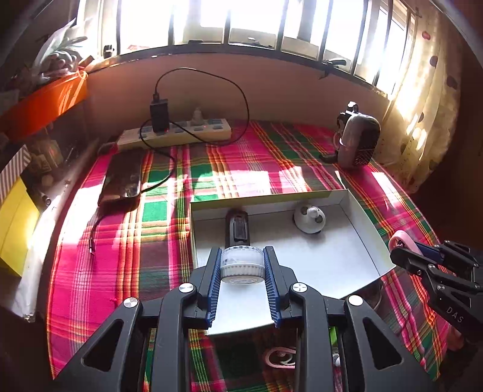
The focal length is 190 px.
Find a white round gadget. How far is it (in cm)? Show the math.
Pixel: (309, 219)
Edge pixels: (305, 233), (313, 205)
Size in the image = √((313 − 305)² + (233 − 205)²) = 29 px
Actual size ≈ 3.8 cm
Distance from the camera = focal length × actual size / size in the image = 190 × 3.8 / 29 = 24.9 cm
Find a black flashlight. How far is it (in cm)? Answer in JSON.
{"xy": [237, 230], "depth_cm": 20.6}
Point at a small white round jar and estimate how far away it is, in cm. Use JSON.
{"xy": [240, 264], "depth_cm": 10.2}
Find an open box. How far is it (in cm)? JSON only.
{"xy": [366, 238], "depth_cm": 22.9}
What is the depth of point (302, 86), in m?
0.44
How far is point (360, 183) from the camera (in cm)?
35.1
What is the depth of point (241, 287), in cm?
18.4
